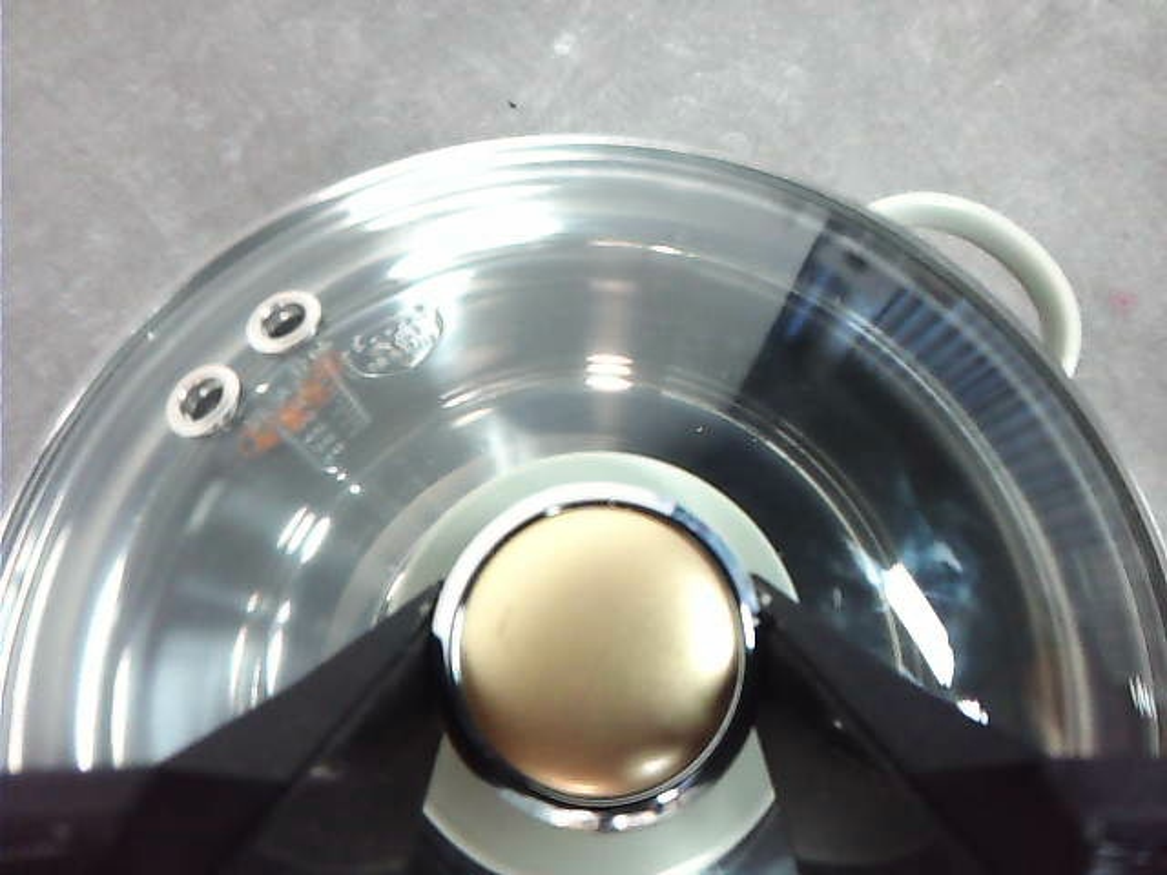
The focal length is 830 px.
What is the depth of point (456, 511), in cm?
15.4
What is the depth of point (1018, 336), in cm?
19.1
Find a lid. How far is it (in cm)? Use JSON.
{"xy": [310, 473], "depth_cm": 21.6}
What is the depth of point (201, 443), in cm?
19.6
